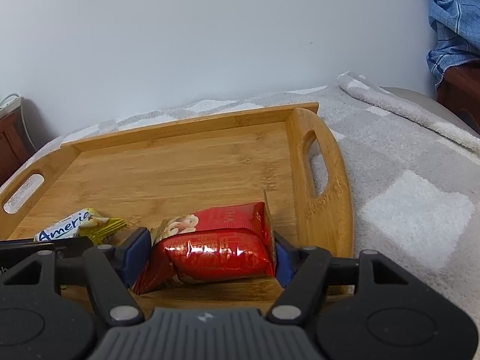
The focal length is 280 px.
The overall length of the red snack packet works out to 5.9cm.
A gripper closing on the red snack packet needs an opening of about 3.6cm.
